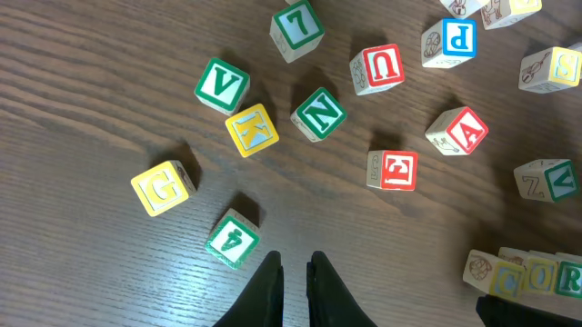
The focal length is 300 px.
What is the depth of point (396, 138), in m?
0.260
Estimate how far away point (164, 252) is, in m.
0.234
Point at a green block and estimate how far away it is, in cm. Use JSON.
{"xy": [320, 114], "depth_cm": 21.9}
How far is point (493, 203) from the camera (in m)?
0.275
